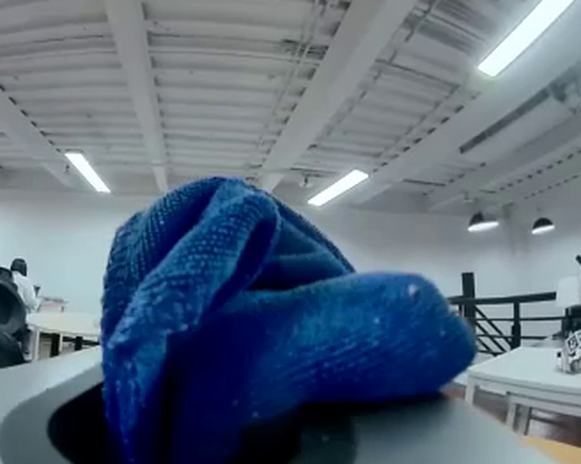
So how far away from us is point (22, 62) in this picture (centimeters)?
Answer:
118.5 centimeters
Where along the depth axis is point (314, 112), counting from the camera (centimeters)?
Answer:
220.3 centimeters
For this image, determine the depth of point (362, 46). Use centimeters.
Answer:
156.0 centimeters
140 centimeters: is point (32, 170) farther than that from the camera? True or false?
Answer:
True
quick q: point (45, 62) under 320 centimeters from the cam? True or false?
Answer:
True
